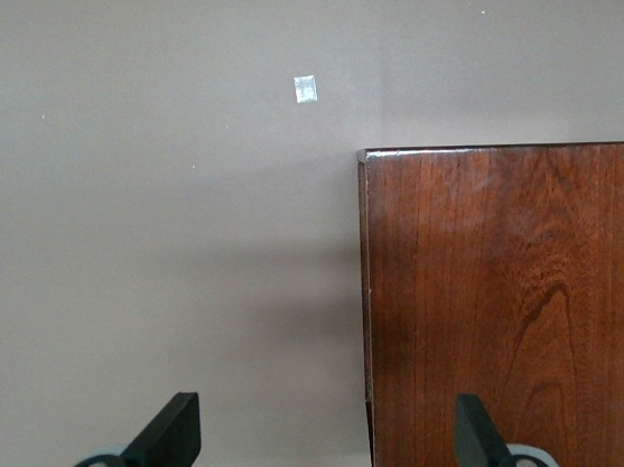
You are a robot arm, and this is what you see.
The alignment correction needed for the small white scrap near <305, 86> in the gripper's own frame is 0.050 metres to the left and 0.213 metres up.
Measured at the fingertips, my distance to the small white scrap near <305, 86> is 0.432 metres.
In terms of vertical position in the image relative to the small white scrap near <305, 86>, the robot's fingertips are further down.
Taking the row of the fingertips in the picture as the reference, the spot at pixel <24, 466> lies below it.
